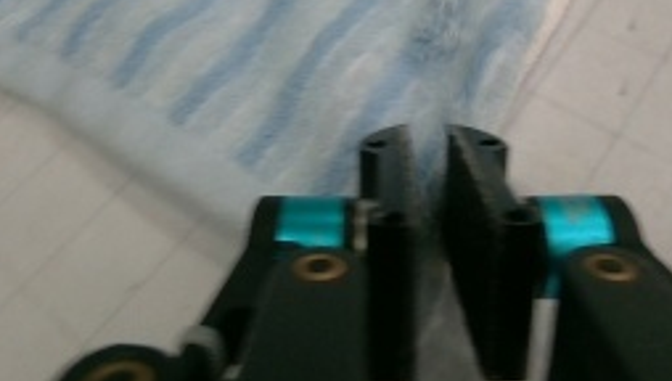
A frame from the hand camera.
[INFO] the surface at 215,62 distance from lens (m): 0.135
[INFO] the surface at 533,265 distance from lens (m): 0.072
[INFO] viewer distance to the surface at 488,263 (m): 0.074
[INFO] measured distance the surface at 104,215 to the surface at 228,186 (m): 0.026
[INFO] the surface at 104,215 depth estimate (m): 0.120
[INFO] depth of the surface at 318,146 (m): 0.121
